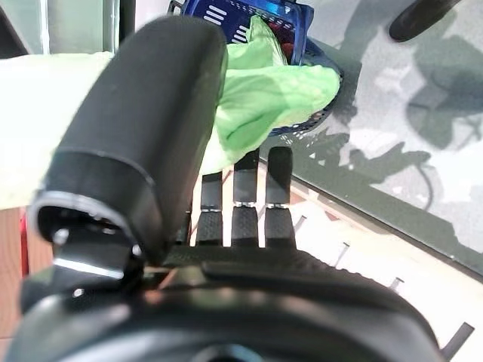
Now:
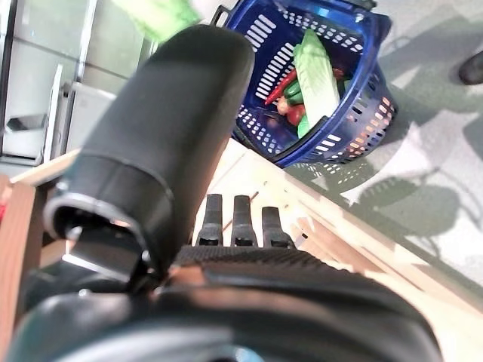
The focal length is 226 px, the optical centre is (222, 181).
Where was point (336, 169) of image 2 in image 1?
[303, 134]
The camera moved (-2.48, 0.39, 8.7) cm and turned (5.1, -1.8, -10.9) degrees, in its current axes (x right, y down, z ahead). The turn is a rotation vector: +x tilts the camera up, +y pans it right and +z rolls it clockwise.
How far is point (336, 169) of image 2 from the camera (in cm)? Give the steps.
Same point in image 1: (303, 134)
Lens distortion: small
Corrected for the turn = (303, 134) rotated by (-5.1, 1.8, 10.9) degrees = (316, 171)
Shift in x = 316 - 336 = -20 px
Pixels from centre = 316 - 222 = 94 px
Depth = (focal length * move right - pixels from centre * move ahead) / shift = (226 * (-2.48) - 94 * 8.7) / (-20) = (-560.48 - 817.8) / (-20) = -1378.28 / (-20) = 68.9 cm
